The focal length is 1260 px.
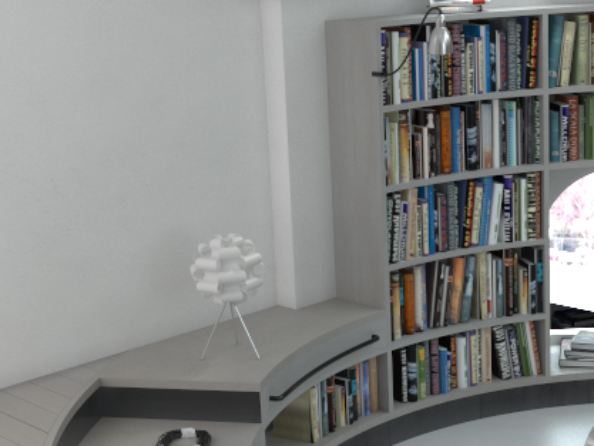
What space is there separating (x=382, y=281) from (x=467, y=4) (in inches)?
54.8

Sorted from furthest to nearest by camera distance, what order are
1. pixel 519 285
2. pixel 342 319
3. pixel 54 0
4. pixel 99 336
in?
1. pixel 519 285
2. pixel 342 319
3. pixel 99 336
4. pixel 54 0

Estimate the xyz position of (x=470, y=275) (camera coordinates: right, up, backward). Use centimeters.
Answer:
(87, -26, -633)

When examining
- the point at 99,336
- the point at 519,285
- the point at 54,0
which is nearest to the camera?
the point at 54,0

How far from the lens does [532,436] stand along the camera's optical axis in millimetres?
6202

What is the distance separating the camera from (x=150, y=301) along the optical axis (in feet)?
18.5

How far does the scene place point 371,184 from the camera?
5.94 meters

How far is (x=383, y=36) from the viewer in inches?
228

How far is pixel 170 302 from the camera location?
5726 mm

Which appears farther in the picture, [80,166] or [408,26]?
[408,26]

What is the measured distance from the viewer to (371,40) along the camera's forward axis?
227 inches

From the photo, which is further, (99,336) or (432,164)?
(432,164)

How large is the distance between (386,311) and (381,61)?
1186 mm

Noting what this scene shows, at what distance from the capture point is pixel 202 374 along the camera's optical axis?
523 centimetres

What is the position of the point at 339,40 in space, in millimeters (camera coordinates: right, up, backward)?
(201, 858, -5931)

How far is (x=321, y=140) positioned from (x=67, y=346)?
62.6 inches

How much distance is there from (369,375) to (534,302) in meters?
0.99

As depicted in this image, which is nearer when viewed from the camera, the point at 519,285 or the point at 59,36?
the point at 59,36

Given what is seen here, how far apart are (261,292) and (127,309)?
79 centimetres

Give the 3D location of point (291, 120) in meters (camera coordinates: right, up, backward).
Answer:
(-0.03, 0.48, -5.92)

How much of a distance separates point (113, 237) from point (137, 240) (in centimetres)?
13

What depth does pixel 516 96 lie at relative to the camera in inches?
244

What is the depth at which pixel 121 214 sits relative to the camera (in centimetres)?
548
